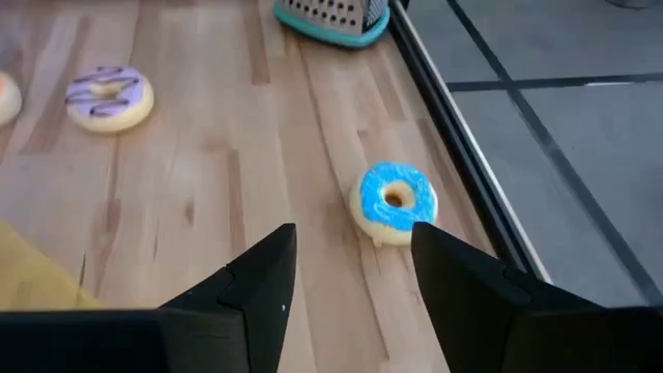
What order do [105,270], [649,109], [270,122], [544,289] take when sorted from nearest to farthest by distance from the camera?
1. [544,289]
2. [105,270]
3. [270,122]
4. [649,109]

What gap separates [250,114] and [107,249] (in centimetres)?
19.5

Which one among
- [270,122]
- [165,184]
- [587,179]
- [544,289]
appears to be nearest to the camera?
[544,289]

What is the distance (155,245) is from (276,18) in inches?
14.40

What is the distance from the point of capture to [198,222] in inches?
12.05

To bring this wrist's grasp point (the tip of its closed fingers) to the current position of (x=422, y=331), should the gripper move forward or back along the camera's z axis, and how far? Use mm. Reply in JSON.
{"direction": "forward", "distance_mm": 166}

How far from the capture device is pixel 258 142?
36.3 cm

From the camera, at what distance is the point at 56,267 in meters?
0.272

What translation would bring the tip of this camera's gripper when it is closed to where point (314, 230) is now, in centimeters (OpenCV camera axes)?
(-2.4, 2.2, 20.4)

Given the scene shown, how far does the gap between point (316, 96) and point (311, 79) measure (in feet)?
0.103

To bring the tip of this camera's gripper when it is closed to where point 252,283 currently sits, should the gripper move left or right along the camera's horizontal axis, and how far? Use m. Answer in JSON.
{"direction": "left", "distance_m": 0.026}

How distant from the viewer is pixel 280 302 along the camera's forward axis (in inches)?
3.25

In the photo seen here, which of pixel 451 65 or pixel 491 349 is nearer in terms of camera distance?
pixel 491 349

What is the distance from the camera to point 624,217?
1.401m

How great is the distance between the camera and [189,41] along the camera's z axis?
17.45 inches

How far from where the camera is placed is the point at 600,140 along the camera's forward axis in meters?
1.622

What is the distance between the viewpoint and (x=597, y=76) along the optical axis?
1.886 m

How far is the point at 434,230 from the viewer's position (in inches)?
3.85

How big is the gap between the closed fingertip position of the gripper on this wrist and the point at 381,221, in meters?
0.187

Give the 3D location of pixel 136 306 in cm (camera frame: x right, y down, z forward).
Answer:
(-15.2, 9.3, 26.3)

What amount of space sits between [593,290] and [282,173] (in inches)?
54.92

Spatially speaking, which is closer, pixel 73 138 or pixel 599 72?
pixel 73 138

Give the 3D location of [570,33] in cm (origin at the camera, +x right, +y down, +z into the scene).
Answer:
(152.0, -96.8, 210.3)

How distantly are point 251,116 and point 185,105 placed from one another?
76 millimetres

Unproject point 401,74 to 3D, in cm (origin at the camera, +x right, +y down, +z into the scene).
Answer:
(9.6, -15.0, 44.6)

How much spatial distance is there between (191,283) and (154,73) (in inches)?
10.63

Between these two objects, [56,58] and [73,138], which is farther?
[56,58]
